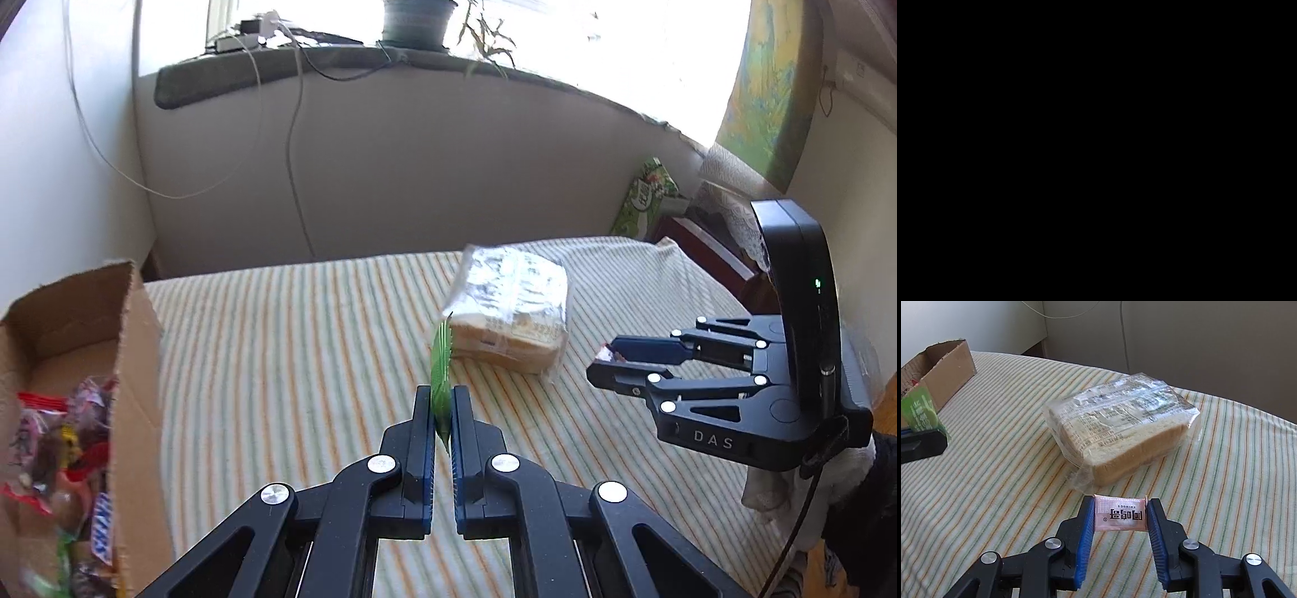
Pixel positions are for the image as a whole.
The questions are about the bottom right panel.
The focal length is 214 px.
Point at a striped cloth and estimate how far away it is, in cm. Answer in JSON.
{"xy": [1256, 508], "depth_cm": 14.9}
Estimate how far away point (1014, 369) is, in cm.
27.3
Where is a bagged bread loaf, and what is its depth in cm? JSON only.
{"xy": [1121, 435], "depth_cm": 14.6}
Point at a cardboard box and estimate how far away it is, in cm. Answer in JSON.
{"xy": [945, 377], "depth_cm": 21.4}
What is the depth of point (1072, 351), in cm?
65.8
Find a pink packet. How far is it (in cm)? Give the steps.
Pixel: (1119, 517)
Endpoints: (1120, 497), (1120, 530)
Span in pixels = 530 − 497 = 33 px
Actual span ≈ 2.0 cm
Depth = focal length × actual span / span in pixels = 214 × 2.0 / 33 = 13.0 cm
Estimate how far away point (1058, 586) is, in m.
0.066
